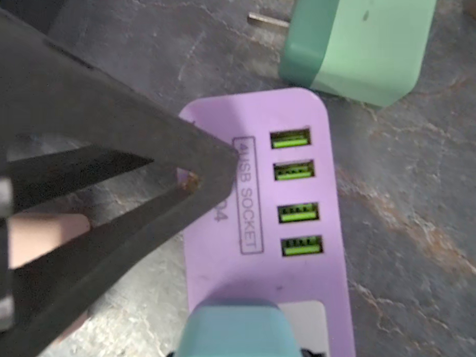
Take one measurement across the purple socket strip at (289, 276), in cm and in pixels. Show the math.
Actual size ≈ 4.8 cm
Edges: (186, 289), (346, 270)
Apparent size = √((346 − 186)² + (289 − 270)²) = 161 px
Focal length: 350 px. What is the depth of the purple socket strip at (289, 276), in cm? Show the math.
Distance = focal length × actual size ÷ apparent size = 350 × 4.8 ÷ 161 = 10.4 cm
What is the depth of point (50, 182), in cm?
10.7
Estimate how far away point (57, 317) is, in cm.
7.0
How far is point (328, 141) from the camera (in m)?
0.108
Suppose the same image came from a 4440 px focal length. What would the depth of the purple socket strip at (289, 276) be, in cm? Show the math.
Distance = focal length × actual size ÷ apparent size = 4440 × 4.8 ÷ 161 = 132.4 cm
